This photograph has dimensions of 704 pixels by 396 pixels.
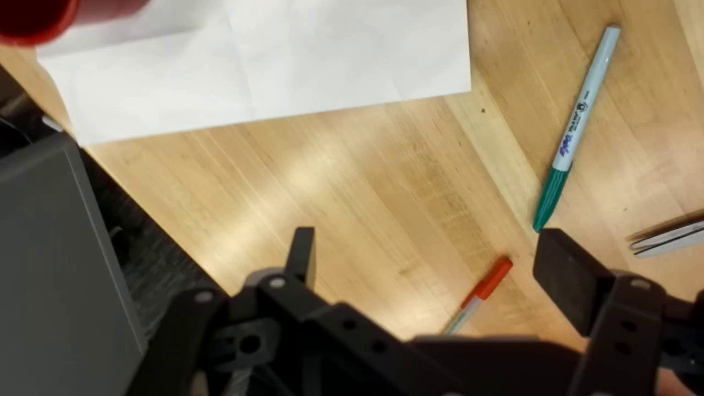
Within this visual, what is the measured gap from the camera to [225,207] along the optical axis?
0.339 meters

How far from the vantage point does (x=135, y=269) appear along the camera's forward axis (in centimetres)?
145.2

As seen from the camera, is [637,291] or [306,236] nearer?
[637,291]

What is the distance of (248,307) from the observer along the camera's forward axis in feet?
0.362

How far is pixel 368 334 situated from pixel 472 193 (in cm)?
23.2

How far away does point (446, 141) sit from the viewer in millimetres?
283

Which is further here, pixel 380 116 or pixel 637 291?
pixel 380 116

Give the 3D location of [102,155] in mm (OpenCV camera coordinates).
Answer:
(-203, -35, 328)

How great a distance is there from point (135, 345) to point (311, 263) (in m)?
1.597

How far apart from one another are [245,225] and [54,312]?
3.518 feet

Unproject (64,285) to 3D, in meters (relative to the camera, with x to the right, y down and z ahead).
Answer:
(-0.799, 0.239, 1.117)

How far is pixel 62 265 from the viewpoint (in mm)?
1107

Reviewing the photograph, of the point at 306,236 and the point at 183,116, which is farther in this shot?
the point at 183,116

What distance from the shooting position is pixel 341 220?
328mm

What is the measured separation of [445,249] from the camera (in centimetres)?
32.9

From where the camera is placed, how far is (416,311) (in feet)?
1.203

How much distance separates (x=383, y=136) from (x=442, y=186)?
5.9cm

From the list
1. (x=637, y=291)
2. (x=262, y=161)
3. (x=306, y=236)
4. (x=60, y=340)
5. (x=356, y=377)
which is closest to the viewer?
(x=356, y=377)

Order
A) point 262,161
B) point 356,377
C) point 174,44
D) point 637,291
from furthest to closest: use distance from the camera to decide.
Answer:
point 262,161, point 174,44, point 637,291, point 356,377

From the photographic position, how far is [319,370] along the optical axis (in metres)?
0.095

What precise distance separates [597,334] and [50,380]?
4.631 ft

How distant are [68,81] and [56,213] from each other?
0.971m

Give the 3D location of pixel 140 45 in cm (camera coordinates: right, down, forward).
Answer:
(-14.7, -10.6, 27.9)
